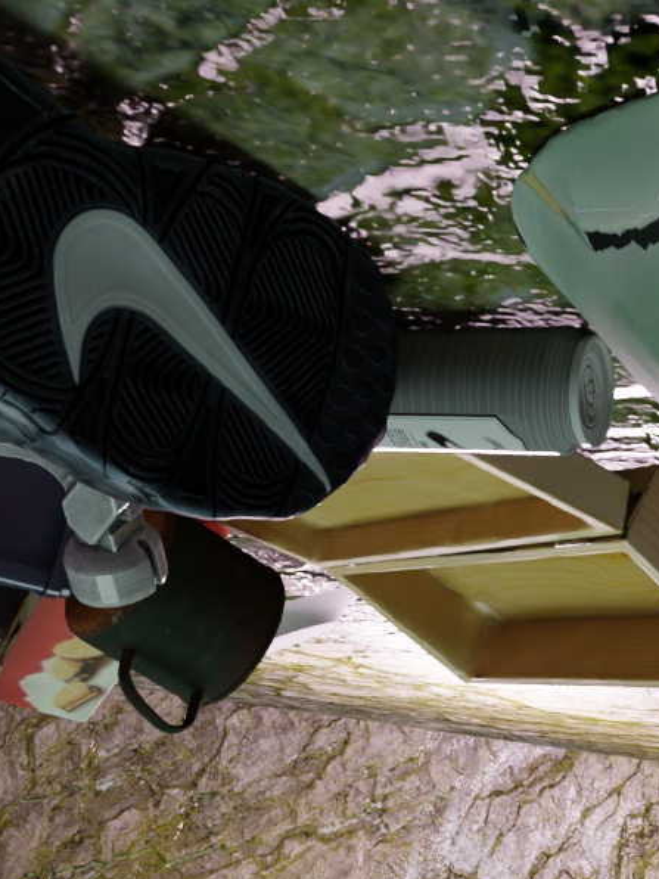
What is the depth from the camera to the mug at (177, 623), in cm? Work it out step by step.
Edges: (271, 567), (140, 714)
Actual span across the view ~ 10.0 cm
Apparent span = sqrt((271 - 140)**2 + (714 - 567)**2) = 197 px
Focal length ~ 1350 px
Distance = focal length * actual span / apparent span = 1350 * 10.0 / 197 = 68.5 cm
